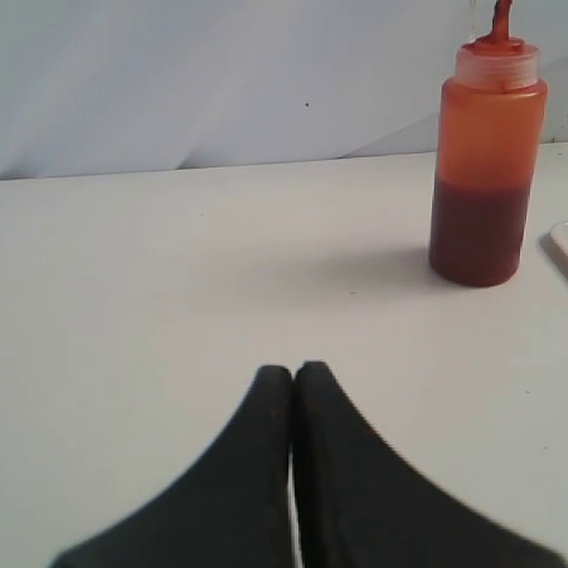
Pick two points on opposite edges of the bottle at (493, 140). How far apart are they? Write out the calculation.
Actual span ≈ 6.4 cm
Endpoints: (439, 134), (536, 146)
Span in the image = sqrt((536 - 439)^2 + (146 - 134)^2) = 98 px
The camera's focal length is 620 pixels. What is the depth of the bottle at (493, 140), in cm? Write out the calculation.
Distance from the camera = focal length * actual span / span in the image = 620 * 6.4 / 98 = 40.5 cm
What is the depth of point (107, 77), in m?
0.619
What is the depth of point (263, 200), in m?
0.602
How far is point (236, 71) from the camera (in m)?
0.626
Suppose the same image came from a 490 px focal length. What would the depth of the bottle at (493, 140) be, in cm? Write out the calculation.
Distance from the camera = focal length * actual span / span in the image = 490 * 6.4 / 98 = 32.0 cm
